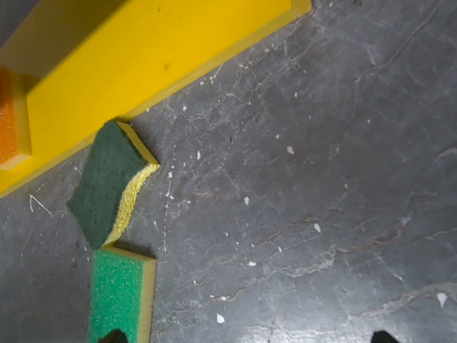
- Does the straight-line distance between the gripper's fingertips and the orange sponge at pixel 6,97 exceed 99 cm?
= no
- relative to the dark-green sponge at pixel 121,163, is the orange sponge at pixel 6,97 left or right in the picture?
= left
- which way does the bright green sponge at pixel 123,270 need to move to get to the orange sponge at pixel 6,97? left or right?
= left
